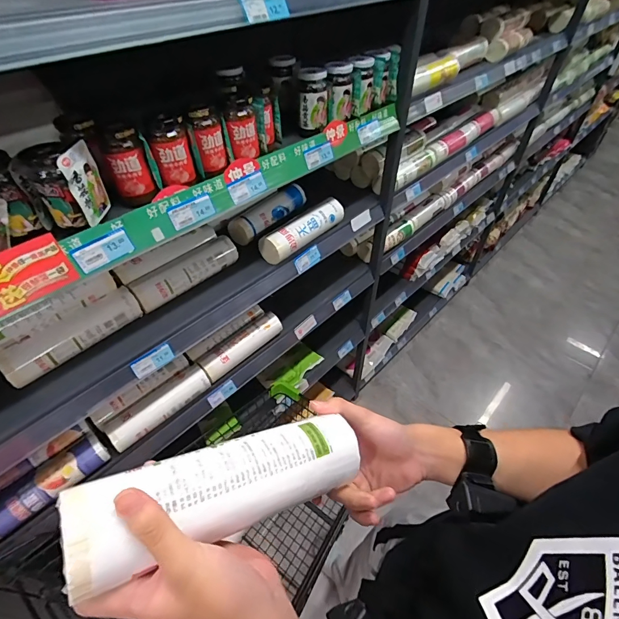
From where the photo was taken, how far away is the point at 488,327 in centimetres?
215.5

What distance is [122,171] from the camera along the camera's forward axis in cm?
52.3

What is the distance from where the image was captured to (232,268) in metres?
0.834

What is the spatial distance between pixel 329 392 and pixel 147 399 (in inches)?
39.63

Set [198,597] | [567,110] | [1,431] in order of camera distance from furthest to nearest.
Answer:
1. [567,110]
2. [1,431]
3. [198,597]

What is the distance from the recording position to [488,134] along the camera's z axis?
1.393m

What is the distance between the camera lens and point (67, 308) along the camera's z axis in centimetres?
64.4

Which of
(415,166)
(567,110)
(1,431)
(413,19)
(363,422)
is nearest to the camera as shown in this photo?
(363,422)

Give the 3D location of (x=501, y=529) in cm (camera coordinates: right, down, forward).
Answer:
(16.6, 19.0, 31.5)

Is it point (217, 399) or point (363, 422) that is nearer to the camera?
point (363, 422)

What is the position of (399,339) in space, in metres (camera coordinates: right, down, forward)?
(0.485, 0.163, 1.951)

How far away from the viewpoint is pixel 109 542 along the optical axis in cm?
22.9

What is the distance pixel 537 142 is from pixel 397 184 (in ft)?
4.879

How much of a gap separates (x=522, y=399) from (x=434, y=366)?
0.470 m

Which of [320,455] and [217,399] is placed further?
[217,399]

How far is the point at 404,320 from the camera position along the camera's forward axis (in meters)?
1.974

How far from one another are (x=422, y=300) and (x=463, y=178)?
29.85 inches

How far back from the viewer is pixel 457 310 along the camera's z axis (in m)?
2.198

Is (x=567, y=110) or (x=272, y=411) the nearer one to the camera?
(x=272, y=411)

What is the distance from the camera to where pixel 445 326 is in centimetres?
213.0

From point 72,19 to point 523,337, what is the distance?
2.323m

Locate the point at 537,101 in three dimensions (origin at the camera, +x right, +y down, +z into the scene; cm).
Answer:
(103.0, -93.7, 165.6)

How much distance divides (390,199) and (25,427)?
1034mm
